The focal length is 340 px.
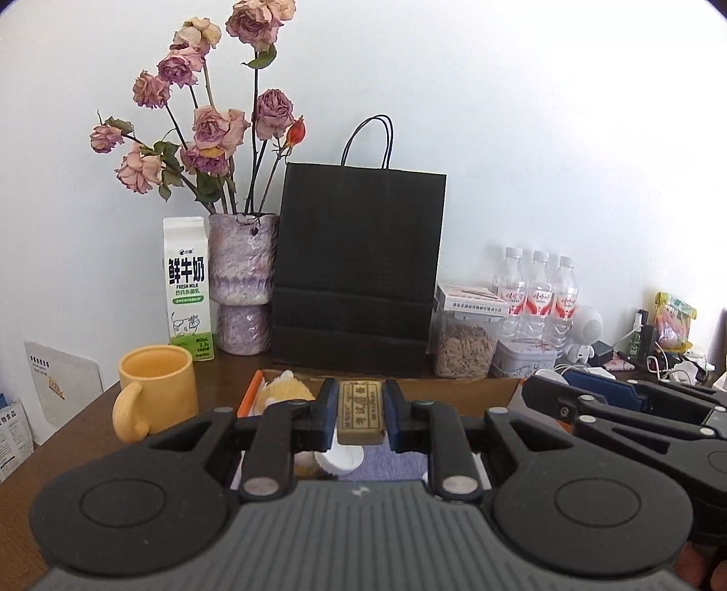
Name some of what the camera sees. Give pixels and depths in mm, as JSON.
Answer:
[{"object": "purple cloth", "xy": [390, 463], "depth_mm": 290}, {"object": "black paper bag", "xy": [358, 272], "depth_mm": 525}, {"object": "white ribbed cap", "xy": [343, 459], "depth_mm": 256}, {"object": "yellow mug", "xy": [156, 390], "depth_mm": 307}, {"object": "cardboard box", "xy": [454, 390], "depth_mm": 393}, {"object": "milk carton", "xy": [187, 288], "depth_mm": 481}]

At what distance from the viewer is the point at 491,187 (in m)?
0.587

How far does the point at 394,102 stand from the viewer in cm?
55.3

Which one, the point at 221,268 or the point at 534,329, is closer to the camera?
the point at 221,268

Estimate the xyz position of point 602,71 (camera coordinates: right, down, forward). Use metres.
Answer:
(0.563, -0.543, 0.498)

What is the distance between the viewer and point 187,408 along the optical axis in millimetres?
346

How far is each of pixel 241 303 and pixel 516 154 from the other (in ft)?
1.897

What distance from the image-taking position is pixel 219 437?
77 mm

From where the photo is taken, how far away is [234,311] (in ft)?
1.796

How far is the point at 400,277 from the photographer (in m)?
0.520

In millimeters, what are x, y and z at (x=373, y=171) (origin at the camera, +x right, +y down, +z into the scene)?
(19, -205, 498)

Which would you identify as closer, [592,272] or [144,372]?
[144,372]

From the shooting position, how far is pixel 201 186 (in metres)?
0.485

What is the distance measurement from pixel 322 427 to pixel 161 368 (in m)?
0.375

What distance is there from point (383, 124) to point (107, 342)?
832 mm

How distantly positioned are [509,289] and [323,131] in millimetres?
455

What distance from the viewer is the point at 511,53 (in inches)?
20.07

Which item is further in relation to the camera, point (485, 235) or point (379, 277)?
point (485, 235)
